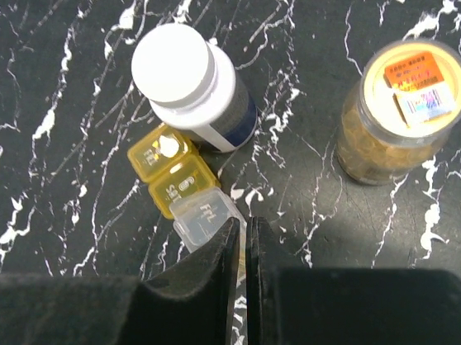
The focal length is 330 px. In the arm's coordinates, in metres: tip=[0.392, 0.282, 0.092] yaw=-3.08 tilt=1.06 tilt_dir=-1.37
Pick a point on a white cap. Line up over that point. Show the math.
White cap: pixel (173, 61)
Spot straight below the gripper: (272, 227)
Gap right in the image ≈ -0.030 m
Gap up in the image ≈ 0.074 m
Image right, in the arm's axes = (cos(yaw), sin(yaw)) = (cos(-3.08), sin(-3.08)) = (-0.998, -0.062)
Image up, in the arm's axes = (-sin(yaw), cos(yaw)) = (0.062, -0.998)
Move = gap right * image right + gap up * image up = -0.030 * (-0.998, -0.062) + 0.074 * (0.062, -0.998) = (0.035, -0.072) m
Target = tip + move = (0.392, 0.282) + (0.035, -0.072) = (0.427, 0.210) m
Length of the move = sqrt(0.035^2 + (-0.072)^2) = 0.080 m
Lined up to begin with (within 0.02 m)? 0.080 >= 0.02, so no
